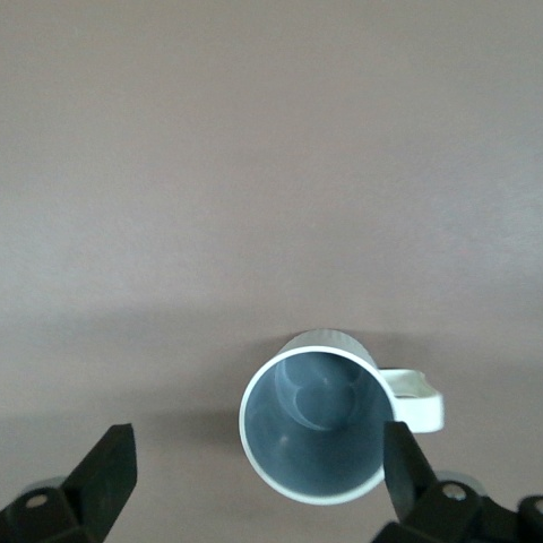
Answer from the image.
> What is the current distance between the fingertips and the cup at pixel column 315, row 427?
13.5 centimeters.
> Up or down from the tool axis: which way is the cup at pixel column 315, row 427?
Down.
